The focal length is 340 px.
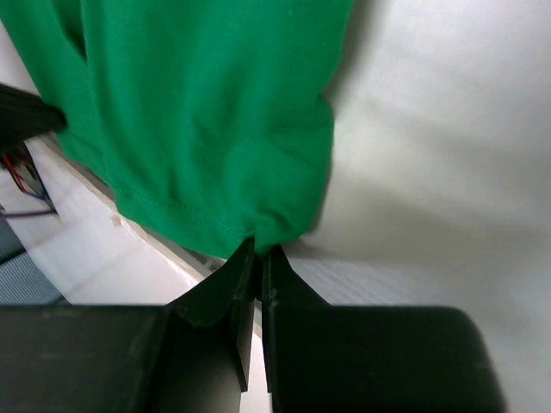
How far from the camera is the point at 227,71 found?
0.110m

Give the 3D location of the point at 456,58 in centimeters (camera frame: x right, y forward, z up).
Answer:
(3.9, 7.1, 3.3)

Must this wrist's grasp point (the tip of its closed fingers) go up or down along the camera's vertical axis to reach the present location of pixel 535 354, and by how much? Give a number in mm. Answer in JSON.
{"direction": "down", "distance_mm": 24}

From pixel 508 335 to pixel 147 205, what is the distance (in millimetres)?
169

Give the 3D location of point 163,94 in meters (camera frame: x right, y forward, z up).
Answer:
(-0.046, 0.138, 0.048)

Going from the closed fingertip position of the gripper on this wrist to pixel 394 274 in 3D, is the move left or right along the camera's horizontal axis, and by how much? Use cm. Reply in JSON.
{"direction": "right", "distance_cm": 4.7}

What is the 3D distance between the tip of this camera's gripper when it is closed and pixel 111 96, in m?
0.100

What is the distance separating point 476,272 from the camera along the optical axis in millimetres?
94

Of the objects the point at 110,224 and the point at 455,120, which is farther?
the point at 110,224

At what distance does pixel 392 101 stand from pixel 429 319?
2.58 inches

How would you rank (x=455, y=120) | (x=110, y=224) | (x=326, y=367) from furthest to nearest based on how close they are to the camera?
(x=110, y=224) > (x=455, y=120) > (x=326, y=367)

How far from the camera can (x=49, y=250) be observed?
0.598 meters

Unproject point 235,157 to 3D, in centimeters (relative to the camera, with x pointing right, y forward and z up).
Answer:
(-1.6, 13.3, 2.1)

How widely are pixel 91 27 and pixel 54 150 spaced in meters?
0.191

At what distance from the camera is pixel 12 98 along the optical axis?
21.3 cm

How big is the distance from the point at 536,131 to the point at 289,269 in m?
0.072

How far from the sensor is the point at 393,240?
108 millimetres

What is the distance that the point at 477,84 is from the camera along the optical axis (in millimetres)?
71

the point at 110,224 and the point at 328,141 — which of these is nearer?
the point at 328,141

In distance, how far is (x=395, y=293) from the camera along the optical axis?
119 millimetres

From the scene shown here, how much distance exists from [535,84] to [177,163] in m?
0.135

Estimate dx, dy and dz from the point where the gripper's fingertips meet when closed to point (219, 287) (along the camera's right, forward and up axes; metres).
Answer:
(-0.009, -0.058, -0.004)

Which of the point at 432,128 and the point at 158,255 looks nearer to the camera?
the point at 432,128

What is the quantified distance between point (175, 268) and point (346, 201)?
0.168 meters

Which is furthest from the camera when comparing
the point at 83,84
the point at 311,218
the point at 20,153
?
the point at 20,153

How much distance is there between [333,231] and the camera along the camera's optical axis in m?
0.122

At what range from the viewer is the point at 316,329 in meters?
0.033
